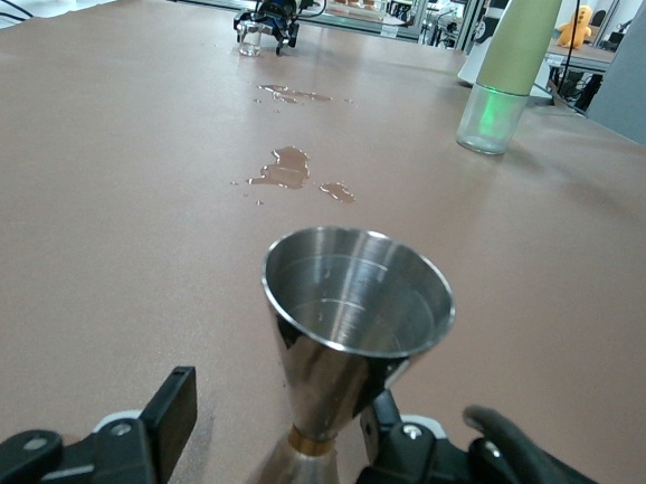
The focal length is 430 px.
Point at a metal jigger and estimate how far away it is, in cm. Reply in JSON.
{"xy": [360, 305], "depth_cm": 12.6}
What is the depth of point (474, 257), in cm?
35.6
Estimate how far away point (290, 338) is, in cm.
9.4
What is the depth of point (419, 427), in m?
0.11
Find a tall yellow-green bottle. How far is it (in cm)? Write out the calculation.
Position in the image: (519, 44)
Edge pixels: (489, 45), (540, 64)
Apparent span = sqrt((540 - 489)**2 + (64 - 45)**2) = 54 px
Real span ~ 6.8 cm
Depth = focal length * real span / apparent span = 430 * 6.8 / 54 = 54.1 cm
